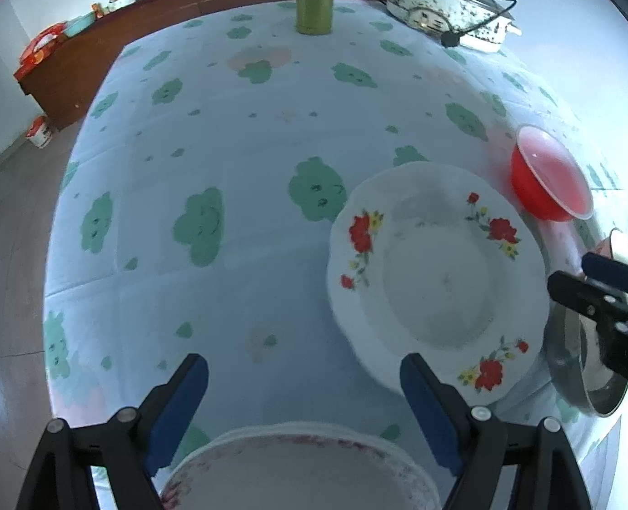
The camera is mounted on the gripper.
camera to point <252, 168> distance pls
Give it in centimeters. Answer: about 22.9 centimeters
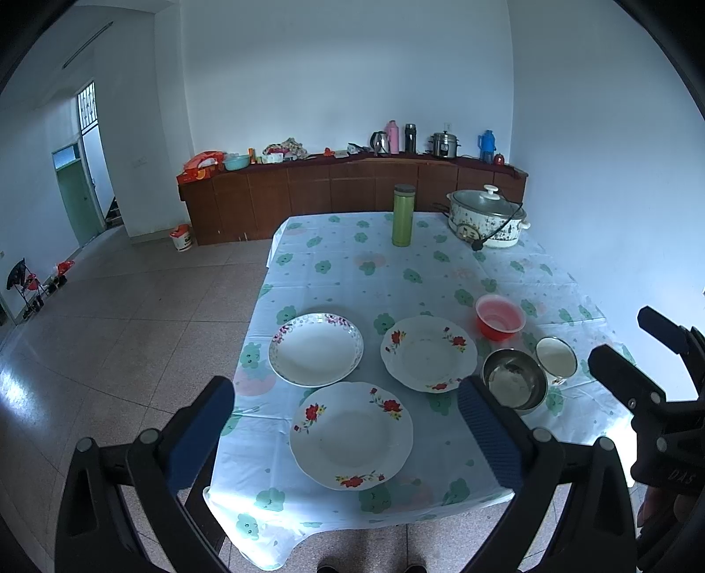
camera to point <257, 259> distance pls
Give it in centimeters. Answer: about 240.8 centimeters
